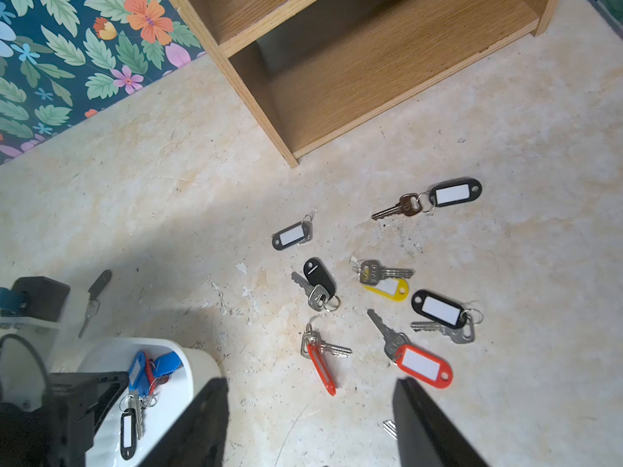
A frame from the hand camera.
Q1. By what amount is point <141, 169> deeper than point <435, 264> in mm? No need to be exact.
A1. About 198 millimetres.

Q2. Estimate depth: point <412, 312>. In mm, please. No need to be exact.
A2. About 279 millimetres.

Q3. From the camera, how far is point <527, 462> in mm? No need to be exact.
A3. About 223 millimetres.

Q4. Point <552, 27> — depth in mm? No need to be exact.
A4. About 325 millimetres.

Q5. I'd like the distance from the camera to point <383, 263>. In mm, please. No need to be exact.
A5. About 303 millimetres.

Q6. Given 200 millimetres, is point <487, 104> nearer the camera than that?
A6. No.

